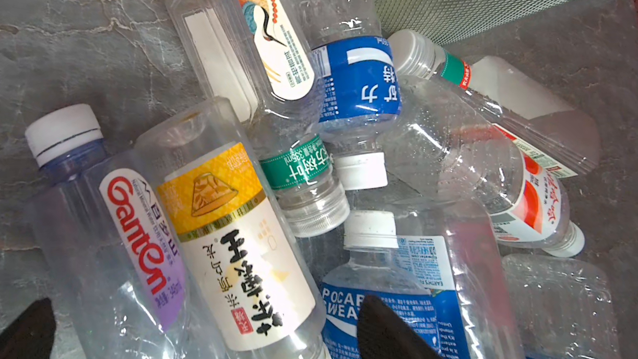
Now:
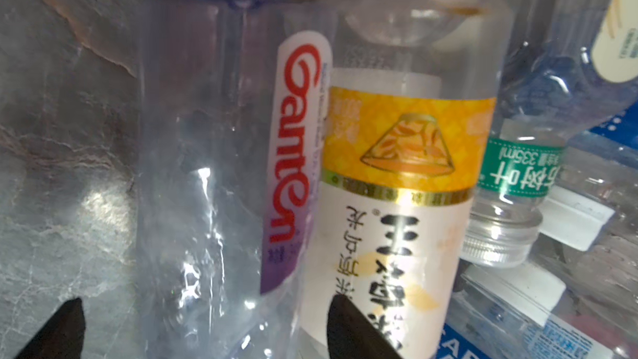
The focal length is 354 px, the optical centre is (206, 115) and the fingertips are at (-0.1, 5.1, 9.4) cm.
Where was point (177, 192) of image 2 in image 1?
[90, 302]
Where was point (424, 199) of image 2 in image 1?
[233, 216]
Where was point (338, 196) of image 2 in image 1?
[195, 244]
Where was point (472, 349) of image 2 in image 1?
[351, 291]
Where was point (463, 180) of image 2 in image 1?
[248, 193]
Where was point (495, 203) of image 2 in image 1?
[304, 190]
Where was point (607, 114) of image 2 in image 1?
[318, 110]
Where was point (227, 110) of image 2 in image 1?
[91, 235]
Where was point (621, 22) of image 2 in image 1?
[278, 73]
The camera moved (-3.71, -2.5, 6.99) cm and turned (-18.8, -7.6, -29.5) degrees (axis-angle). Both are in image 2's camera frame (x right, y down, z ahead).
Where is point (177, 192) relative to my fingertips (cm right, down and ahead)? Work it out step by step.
Same point in image 1: (90, 302)
Lens distortion: small, but non-square pixels can throw off triangulation
Estimated depth ≈ 9.2 cm
Right of the camera = (x - centre x) · depth / focal length = (177 - 206) · 9.2 / 354 = -0.8 cm
Down from the camera = (y - centre y) · depth / focal length = (192 - 115) · 9.2 / 354 = 2.0 cm
Offset = (right, down, depth) - fingertips = (-0.8, 2.0, 9.2) - (-0.1, 5.1, 9.4) = (-0.7, -3.1, -0.2) cm
Between the fingers? no
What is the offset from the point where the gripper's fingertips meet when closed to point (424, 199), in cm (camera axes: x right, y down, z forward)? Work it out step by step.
Same point in image 1: (233, 216)
Lens distortion: small
Corrected for the turn = (233, 216) rotated by (18.8, 7.6, 29.5) degrees = (254, 114)
Disparity in x = 254 - 424 = -170 px
Pixels from centre = 254 - 206 = 48 px
Depth = (focal length · move right - pixels from centre · move ahead) / disparity = (354 · (-3.71) - 48 · 6.99) / (-170) = (-1313.34 - 335.52) / (-170) = -1648.86 / (-170) = 9.7 cm
Right of the camera = (x - centre x) · depth / focal length = (424 - 206) · 9.7 / 354 = 6.0 cm
Down from the camera = (y - centre y) · depth / focal length = (199 - 115) · 9.7 / 354 = 2.3 cm
Offset = (right, down, depth) - fingertips = (6.0, 2.3, 9.7) - (-0.1, 5.1, 9.4) = (6.1, -2.8, 0.3) cm
Between the fingers? no
